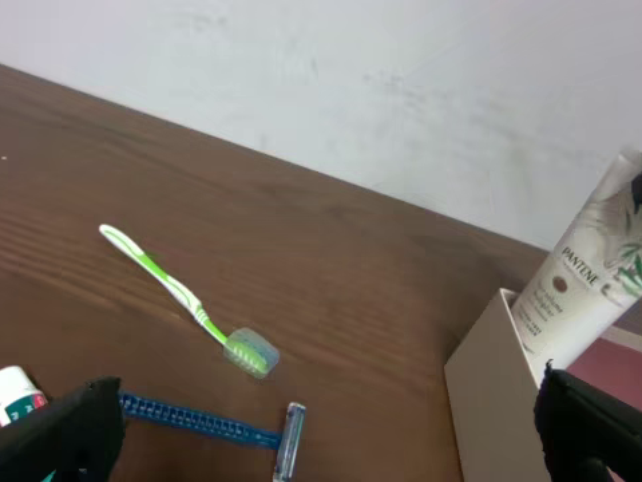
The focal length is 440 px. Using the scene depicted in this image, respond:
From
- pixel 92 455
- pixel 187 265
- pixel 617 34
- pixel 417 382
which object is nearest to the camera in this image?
pixel 92 455

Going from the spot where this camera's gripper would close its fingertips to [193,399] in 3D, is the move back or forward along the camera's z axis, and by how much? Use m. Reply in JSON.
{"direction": "forward", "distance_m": 0.168}

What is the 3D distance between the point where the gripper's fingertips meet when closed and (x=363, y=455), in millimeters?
204

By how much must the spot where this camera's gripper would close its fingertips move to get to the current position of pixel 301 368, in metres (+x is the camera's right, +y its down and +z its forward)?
(-0.013, 0.058, 0.216)

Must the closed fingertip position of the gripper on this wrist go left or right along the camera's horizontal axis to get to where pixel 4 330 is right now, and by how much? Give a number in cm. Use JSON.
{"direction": "left", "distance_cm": 18.9}

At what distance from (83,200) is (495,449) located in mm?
377

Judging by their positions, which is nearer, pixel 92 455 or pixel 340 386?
pixel 92 455

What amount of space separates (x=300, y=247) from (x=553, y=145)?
1.236 ft

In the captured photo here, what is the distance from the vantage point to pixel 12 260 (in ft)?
0.995

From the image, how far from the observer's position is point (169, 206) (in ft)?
1.376

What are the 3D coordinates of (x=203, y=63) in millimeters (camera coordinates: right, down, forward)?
(-147, -222, 543)

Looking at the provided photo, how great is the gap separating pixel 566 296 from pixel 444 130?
360 mm

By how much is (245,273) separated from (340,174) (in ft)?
0.917

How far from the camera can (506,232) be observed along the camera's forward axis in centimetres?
64.2

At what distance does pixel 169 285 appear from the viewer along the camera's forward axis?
32.2 centimetres

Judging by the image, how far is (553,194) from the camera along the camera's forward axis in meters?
0.606

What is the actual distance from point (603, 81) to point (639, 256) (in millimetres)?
402

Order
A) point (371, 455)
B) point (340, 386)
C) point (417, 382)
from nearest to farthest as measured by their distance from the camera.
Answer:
point (371, 455), point (340, 386), point (417, 382)

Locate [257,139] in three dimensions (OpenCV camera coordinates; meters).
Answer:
(-0.086, -0.137, 0.591)

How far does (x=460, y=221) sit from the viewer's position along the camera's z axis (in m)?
0.632

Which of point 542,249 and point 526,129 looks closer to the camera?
point 526,129

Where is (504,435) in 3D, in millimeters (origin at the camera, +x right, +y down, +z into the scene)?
(109, 115, 255)

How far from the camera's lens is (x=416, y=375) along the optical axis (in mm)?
344

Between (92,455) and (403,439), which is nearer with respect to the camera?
(92,455)

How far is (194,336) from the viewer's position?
0.990ft

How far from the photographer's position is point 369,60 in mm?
529

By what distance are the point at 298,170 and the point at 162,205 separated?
0.218 metres
